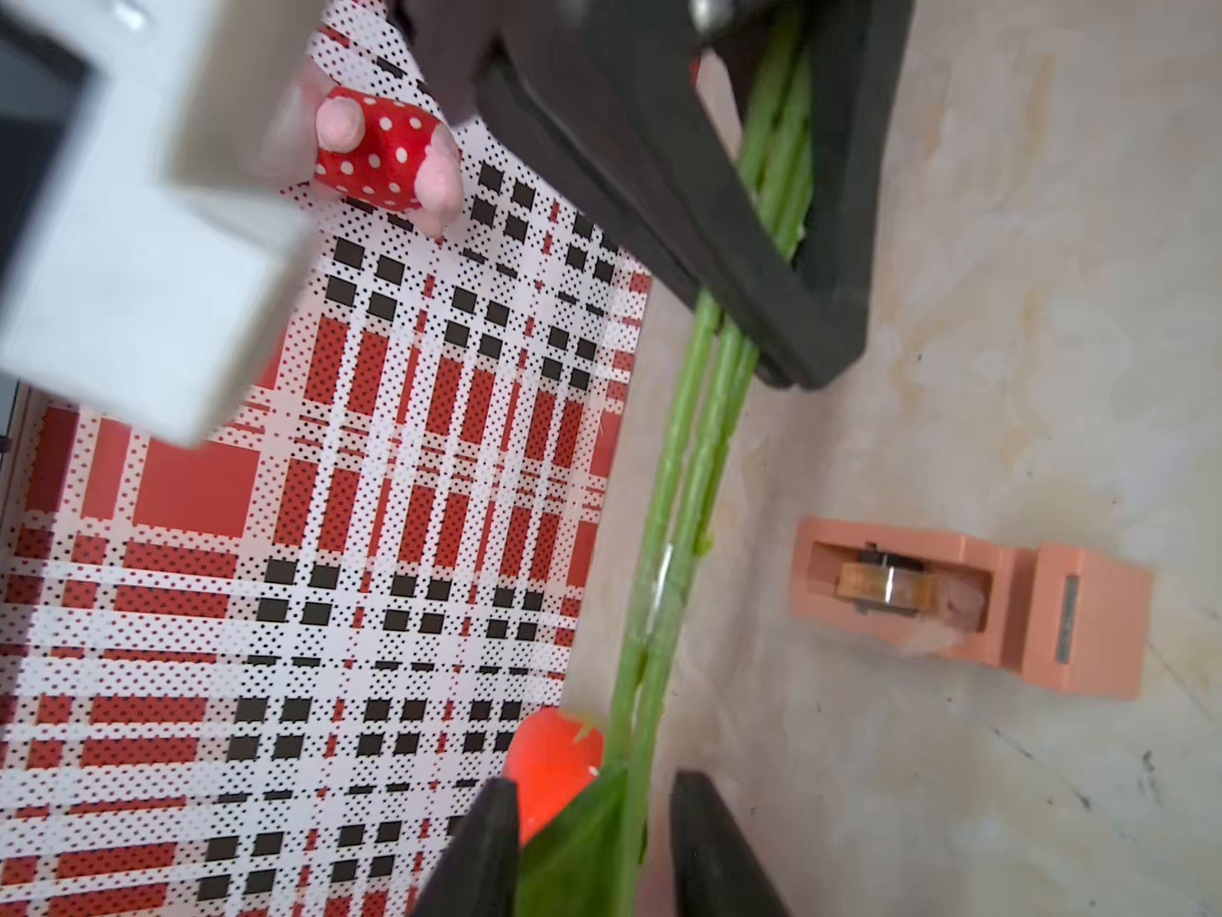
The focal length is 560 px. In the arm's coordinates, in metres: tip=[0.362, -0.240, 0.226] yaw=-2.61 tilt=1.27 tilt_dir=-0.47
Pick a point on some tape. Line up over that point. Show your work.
Tape: pixel (971, 612)
Spot straight below the gripper: (607, 803)
Offset right in the picture ≈ -0.020 m, after correcting for the viewing angle (in raw pixels, the point is right of the landing spot)
Offset up in the picture ≈ 0.061 m
Picture right, in the arm's axes = (cos(yaw), sin(yaw)) = (cos(-2.61), sin(-2.61)) = (-0.862, -0.507)
Picture up, in the arm's axes = (-sin(yaw), cos(yaw)) = (0.507, -0.862)
Move = offset right × picture right + offset up × picture up = -0.020 × (-0.862, -0.507) + 0.061 × (0.507, -0.862) = (0.048, -0.042) m
New position = tip + move = (0.362, -0.240) + (0.048, -0.042) = (0.410, -0.282) m
Distance to move = √(0.048² + (-0.042)²) = 0.064 m
Lined up before moving (within 0.02 m)? 0.064 ≥ 0.02, so no
